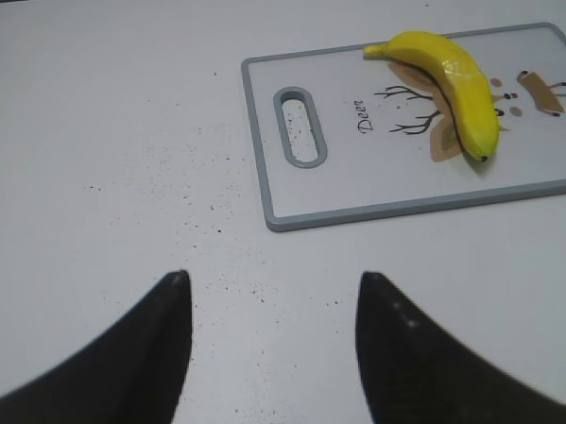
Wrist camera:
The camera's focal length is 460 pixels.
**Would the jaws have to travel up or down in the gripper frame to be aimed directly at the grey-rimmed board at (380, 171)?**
It's down.

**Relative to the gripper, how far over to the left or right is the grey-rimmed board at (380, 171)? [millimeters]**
About 98 mm right.

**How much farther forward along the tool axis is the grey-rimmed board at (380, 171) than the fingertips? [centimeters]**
29.3 cm more.

